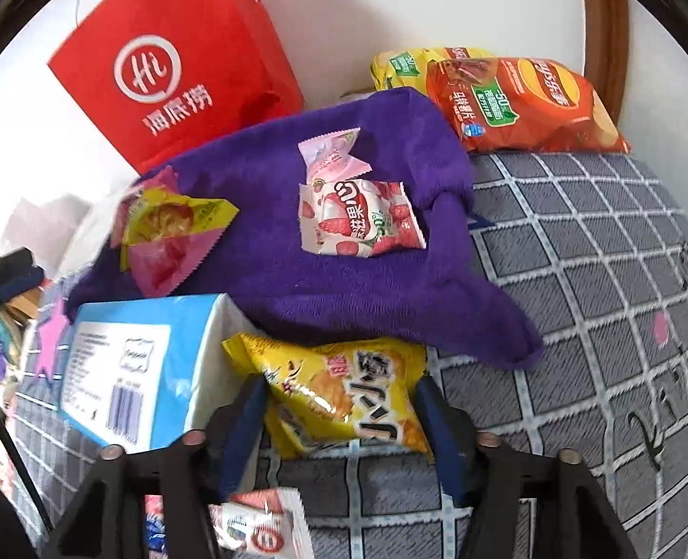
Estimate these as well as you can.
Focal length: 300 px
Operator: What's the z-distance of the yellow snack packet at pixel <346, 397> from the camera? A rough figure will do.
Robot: 9 cm
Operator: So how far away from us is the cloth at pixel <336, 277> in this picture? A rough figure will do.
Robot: 18 cm
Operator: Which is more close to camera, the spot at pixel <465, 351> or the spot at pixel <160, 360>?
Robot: the spot at pixel <160, 360>
